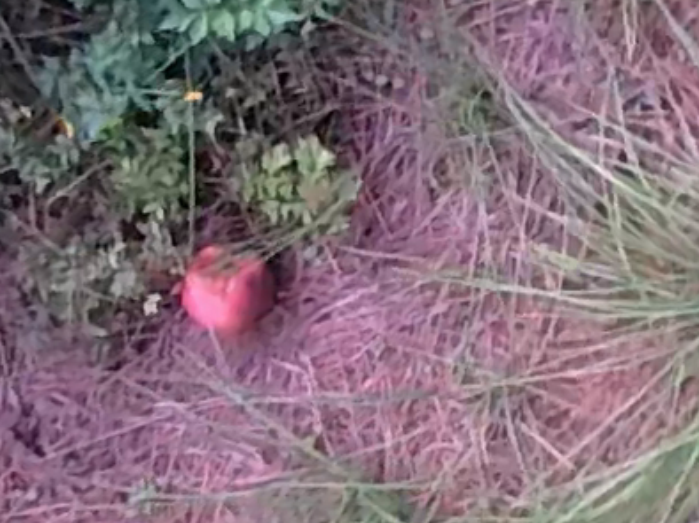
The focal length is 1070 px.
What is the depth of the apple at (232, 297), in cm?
102.9
